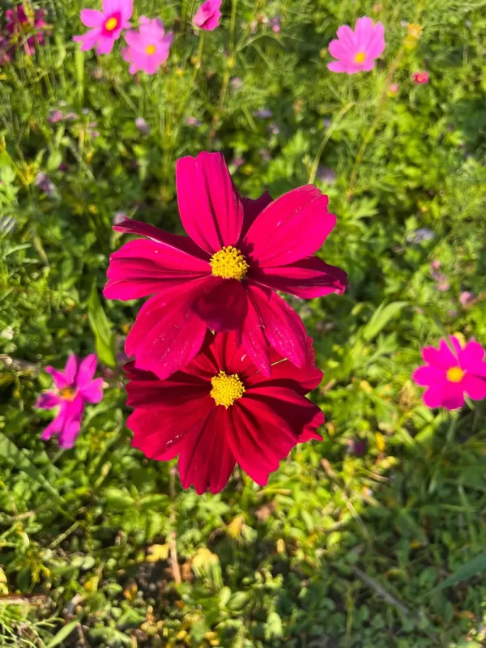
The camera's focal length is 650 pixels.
- I'd like to know the width of the pink cosmos flower located at [223, 270]. Give it in millimeters.
= 81
- How wide does the hand have to open to take the flower disc floret located at [229, 263] in millimeters?
= 13
- Which is nearest the camera out of the pink petal located at [150, 270] and the small pink wildflower located at [70, 398]?
= pink petal
- I'm wondering how far the pink petal located at [150, 270] is from the small pink wildflower located at [70, 398]. Give it in millimeters.
= 142
